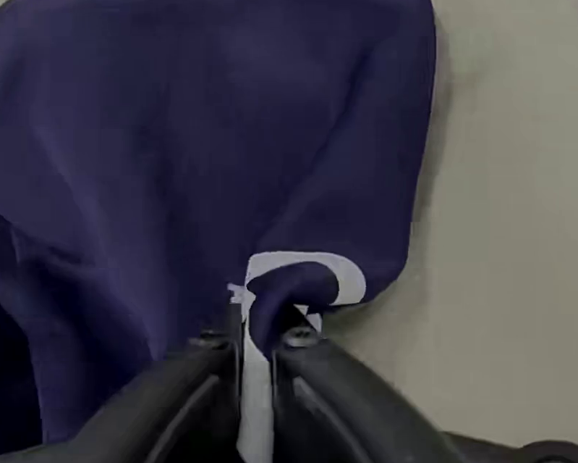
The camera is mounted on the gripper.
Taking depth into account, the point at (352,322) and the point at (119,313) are nine centimetres apart.
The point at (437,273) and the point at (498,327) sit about three centimetres from each other.
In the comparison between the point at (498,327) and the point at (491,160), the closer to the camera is the point at (498,327).
